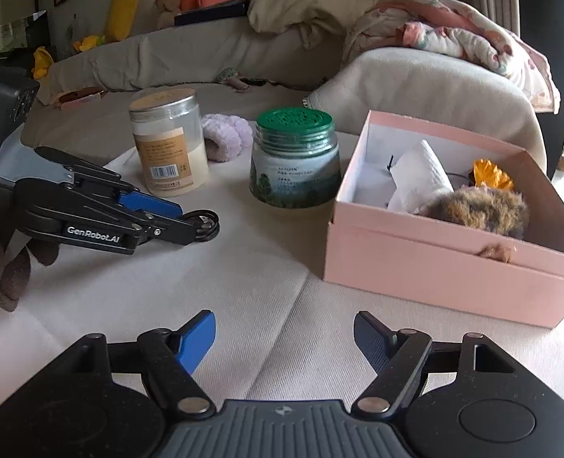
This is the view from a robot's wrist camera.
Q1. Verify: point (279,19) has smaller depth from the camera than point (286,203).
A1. no

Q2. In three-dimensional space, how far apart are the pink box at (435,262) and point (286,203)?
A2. about 0.127 m

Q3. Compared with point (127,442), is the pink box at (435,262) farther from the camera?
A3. yes

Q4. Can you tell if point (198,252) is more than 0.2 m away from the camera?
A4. yes

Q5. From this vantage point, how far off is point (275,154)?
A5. about 0.233 m

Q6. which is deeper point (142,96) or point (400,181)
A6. point (142,96)

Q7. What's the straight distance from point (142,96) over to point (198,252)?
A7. about 1.094 m

